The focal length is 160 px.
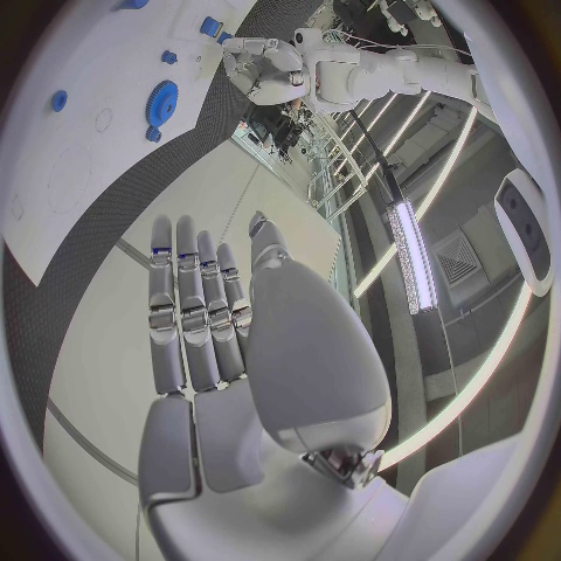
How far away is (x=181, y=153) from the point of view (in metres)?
0.304

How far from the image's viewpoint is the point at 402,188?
248.4cm

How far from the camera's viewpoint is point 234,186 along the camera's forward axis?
111.1 centimetres

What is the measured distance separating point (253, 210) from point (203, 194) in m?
0.385

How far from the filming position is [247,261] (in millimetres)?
1172

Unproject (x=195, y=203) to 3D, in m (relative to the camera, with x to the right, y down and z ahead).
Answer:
(-0.579, -0.446, 1.019)

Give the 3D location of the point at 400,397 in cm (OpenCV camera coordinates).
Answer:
(147.1, 110.9, 131.9)

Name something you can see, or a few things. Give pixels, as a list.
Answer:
- round blue gear (160, 102)

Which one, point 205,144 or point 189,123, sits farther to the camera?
point 205,144

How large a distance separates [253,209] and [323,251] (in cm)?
67.9

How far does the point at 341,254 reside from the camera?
2.558 m

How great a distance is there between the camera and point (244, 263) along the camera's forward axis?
3.867 feet

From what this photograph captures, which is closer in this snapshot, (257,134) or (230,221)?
(230,221)

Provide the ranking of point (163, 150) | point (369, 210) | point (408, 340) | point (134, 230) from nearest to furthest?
1. point (163, 150)
2. point (134, 230)
3. point (408, 340)
4. point (369, 210)

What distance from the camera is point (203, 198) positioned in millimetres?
1038

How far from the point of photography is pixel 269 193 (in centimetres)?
120.0

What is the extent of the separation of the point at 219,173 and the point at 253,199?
31.2 cm

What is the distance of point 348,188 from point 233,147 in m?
3.285
